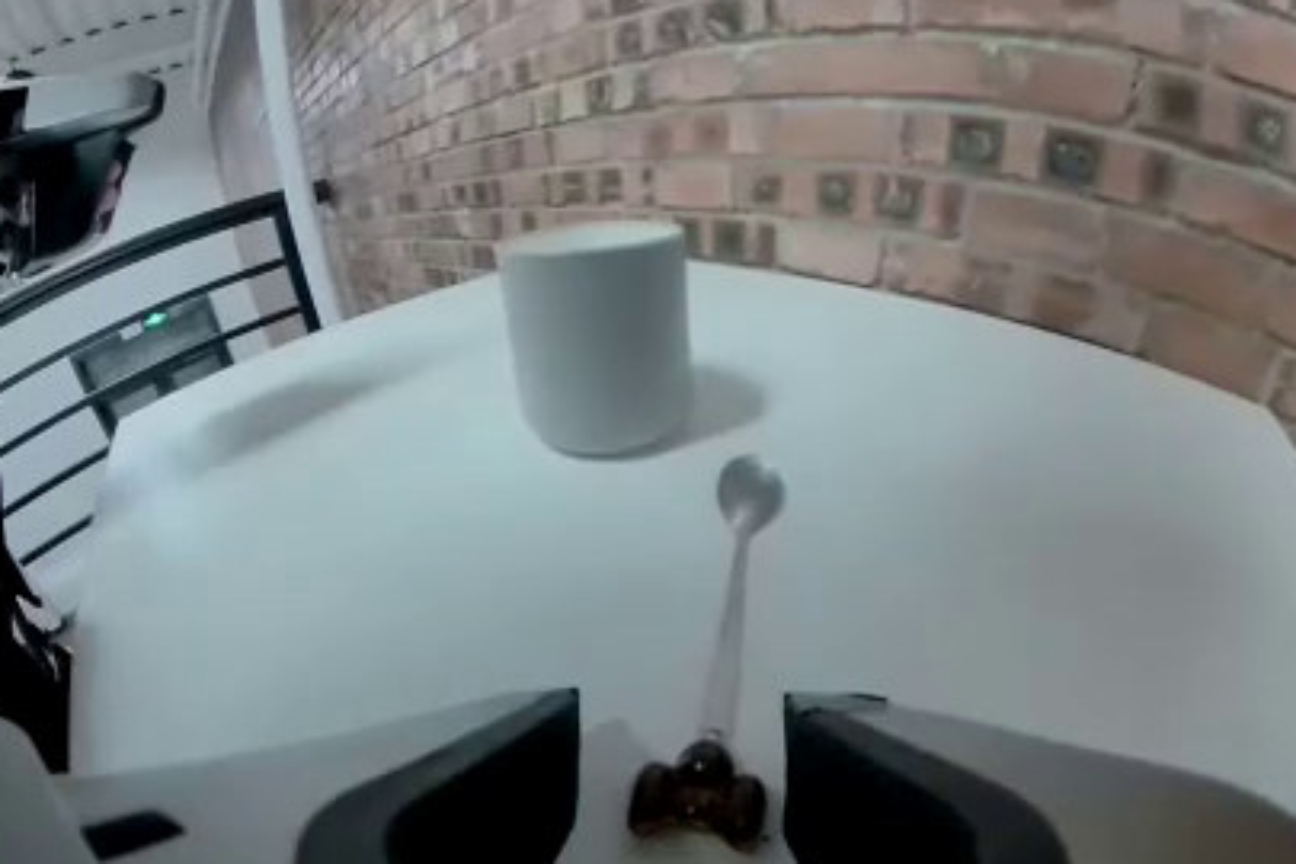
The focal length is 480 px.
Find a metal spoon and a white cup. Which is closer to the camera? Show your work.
Metal spoon: at (750, 488), depth ≈ 20.8 cm
White cup: at (593, 292), depth ≈ 18.0 cm
Comparison: 18.0 < 20.8
Closer to the camera: white cup
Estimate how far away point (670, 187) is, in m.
0.562
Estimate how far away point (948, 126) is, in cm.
33.7
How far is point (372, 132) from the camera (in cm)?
103.9
